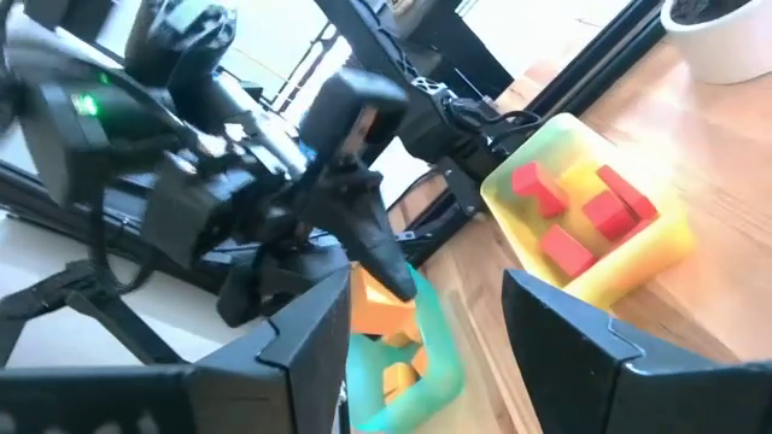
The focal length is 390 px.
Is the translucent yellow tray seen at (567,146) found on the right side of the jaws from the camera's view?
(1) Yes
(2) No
1
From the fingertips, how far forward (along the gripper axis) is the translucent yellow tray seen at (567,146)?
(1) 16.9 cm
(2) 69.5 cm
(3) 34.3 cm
3
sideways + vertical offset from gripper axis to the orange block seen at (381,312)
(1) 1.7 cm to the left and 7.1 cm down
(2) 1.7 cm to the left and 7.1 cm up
1
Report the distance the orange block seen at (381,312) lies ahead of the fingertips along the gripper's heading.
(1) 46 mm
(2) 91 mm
2
